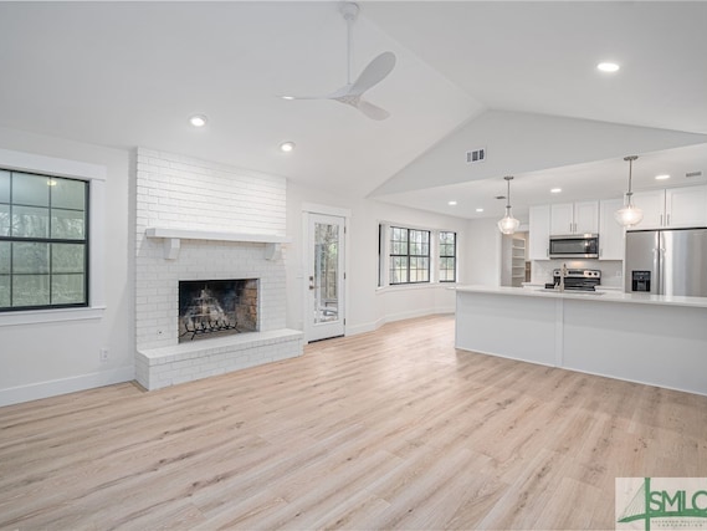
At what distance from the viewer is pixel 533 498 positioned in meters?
2.12

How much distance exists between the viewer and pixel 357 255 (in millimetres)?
6788

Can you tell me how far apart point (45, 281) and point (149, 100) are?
210cm

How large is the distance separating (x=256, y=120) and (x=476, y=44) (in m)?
2.33

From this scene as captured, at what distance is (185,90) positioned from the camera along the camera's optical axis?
3444 millimetres

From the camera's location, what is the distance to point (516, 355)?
5.04 metres

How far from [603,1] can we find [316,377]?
3922 millimetres

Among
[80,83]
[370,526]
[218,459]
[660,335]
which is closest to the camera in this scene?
[370,526]

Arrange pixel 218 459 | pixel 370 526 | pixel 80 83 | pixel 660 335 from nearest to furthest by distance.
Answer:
1. pixel 370 526
2. pixel 218 459
3. pixel 80 83
4. pixel 660 335

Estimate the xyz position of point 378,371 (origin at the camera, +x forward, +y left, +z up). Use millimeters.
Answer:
(4485, -293, -1263)

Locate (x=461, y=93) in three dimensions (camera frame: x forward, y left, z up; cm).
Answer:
(439, -126, 200)

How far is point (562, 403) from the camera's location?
352cm

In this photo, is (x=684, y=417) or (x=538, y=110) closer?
(x=684, y=417)

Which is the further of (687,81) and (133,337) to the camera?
(133,337)

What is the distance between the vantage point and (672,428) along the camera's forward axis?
301 cm

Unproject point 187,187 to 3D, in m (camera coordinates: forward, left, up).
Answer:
(4.53, 2.04, 0.96)

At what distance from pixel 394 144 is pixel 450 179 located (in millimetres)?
971

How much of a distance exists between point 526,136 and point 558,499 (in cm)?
400

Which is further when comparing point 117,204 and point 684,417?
point 117,204

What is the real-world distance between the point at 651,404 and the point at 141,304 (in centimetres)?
525

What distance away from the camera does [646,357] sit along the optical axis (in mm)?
4076

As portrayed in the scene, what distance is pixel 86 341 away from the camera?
153 inches

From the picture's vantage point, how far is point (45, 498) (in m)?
2.08
